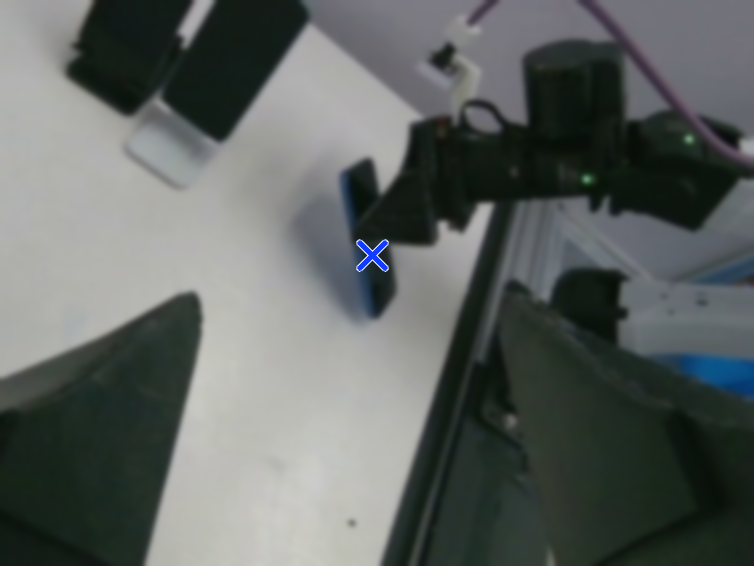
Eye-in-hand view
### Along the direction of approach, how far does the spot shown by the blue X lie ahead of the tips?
approx. 23.2 centimetres

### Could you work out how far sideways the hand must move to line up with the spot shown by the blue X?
right by 1.8 centimetres

